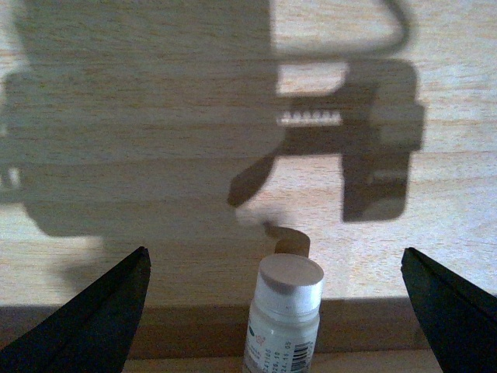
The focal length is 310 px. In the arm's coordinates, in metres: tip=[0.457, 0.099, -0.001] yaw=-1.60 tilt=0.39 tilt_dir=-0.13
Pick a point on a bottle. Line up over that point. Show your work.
Bottle: pixel (286, 311)
Spot straight below the gripper: (263, 231)
Error right in the image ≈ 0.008 m
Error up in the image ≈ -0.025 m
Image right, in the arm's axes = (cos(yaw), sin(yaw)) = (cos(-1.60), sin(-1.60)) = (-0.029, -1.000)
Image up, in the arm's axes = (-sin(yaw), cos(yaw)) = (1.000, -0.029)
Move = error right × image right + error up × image up = 0.008 × (-0.029, -1.000) + (-0.025) × (1.000, -0.029) = (-0.025, -0.007) m
Goal = tip + move = (0.457, 0.099) + (-0.025, -0.007) = (0.432, 0.092) m
Length of the move = √((-0.025)² + (-0.007)²) = 0.026 m
Lined up before moving (within 0.02 m)? 0.026 ≥ 0.02, so no
